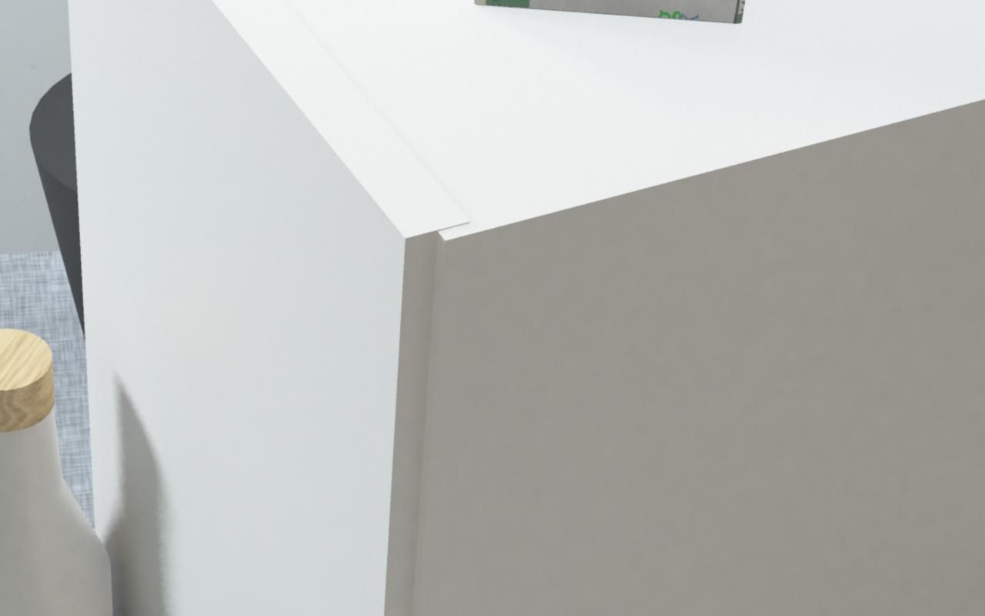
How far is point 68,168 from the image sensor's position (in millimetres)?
991

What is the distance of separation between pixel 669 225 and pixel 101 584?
31.6 centimetres

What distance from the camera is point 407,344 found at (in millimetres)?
513

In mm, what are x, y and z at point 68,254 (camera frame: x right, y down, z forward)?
(-188, -24, 1024)

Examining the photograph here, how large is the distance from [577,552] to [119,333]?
0.651 feet

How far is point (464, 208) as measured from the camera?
50.5 centimetres

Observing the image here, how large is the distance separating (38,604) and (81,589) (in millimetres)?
16

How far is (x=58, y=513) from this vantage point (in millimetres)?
747

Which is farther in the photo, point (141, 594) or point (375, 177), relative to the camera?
point (141, 594)

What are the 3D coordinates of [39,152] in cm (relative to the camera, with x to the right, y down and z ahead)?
(-19.6, -6.7, 99.9)

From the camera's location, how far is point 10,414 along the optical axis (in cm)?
71.2

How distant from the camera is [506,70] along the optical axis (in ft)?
1.805

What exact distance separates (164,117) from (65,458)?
0.431 meters

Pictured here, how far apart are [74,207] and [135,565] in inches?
10.30

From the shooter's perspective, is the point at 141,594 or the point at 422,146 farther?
the point at 141,594

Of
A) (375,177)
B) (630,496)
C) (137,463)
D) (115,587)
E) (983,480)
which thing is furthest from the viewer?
(115,587)

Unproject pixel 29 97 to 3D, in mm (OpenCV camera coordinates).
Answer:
(-290, -132, 1449)

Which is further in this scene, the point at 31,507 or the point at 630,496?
the point at 31,507

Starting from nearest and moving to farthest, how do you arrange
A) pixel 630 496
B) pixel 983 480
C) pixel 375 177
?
pixel 375 177 < pixel 630 496 < pixel 983 480

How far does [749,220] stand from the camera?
0.539 meters

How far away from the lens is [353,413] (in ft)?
1.800

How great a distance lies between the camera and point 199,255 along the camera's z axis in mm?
624

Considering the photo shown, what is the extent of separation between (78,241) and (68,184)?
0.032 m
